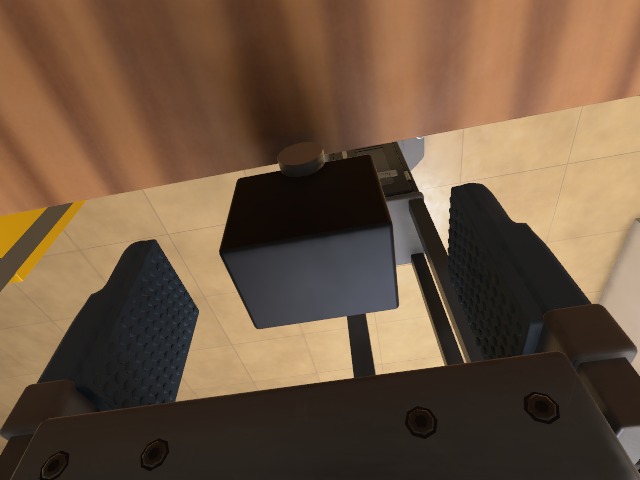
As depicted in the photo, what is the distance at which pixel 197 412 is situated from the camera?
0.066m

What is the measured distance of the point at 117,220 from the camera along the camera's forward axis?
125.3 centimetres

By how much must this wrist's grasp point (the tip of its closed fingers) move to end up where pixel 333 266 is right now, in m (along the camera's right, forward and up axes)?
(0.008, 0.003, -0.004)

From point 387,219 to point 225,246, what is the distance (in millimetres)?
56

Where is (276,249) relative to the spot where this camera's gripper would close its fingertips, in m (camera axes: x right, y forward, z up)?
(-0.011, -0.004, 0.002)

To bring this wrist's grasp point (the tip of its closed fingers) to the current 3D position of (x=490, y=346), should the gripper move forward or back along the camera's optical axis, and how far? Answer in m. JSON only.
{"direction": "back", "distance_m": 0.031}

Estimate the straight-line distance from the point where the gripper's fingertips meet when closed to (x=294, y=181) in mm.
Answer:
38

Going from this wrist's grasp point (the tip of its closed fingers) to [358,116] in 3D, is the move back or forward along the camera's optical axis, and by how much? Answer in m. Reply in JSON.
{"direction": "forward", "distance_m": 0.048}

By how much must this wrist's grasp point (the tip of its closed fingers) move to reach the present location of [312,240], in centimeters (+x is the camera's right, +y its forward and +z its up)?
(0.1, -0.5, 0.5)

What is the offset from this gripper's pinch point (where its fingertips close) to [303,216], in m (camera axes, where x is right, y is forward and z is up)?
(-0.002, 0.003, 0.014)

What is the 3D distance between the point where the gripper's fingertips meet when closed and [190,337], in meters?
0.053

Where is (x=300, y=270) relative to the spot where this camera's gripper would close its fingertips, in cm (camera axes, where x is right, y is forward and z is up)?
(-0.3, 0.3, -0.5)

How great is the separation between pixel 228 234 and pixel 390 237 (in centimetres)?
5.7

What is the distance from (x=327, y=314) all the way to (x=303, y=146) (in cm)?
7.2

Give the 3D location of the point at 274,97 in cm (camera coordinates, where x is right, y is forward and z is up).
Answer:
(-2.1, 17.2, 6.5)

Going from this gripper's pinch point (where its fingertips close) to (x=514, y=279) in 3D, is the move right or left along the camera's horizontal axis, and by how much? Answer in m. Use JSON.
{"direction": "right", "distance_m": 0.047}

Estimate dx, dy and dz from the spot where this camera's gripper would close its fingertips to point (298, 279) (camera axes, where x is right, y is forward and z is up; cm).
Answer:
(-0.4, 0.6, -0.9)

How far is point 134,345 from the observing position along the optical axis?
4.02 inches

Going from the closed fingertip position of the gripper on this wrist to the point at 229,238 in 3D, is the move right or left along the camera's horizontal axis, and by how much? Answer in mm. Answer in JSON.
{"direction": "left", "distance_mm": 28}

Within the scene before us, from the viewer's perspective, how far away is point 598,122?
1.095 m
